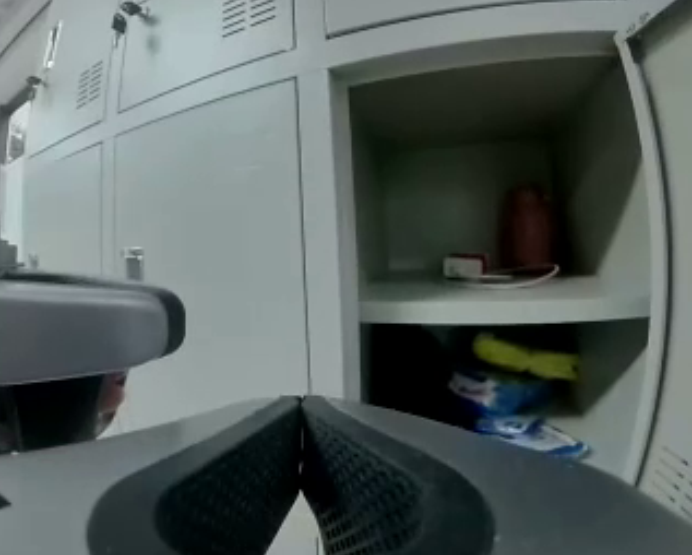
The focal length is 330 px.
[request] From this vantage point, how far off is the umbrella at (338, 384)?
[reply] This photo doesn't show any umbrella.
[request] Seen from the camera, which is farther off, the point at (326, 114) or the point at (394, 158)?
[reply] I'd go with the point at (394, 158).
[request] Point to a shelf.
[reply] (505, 302)
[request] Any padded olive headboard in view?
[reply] No
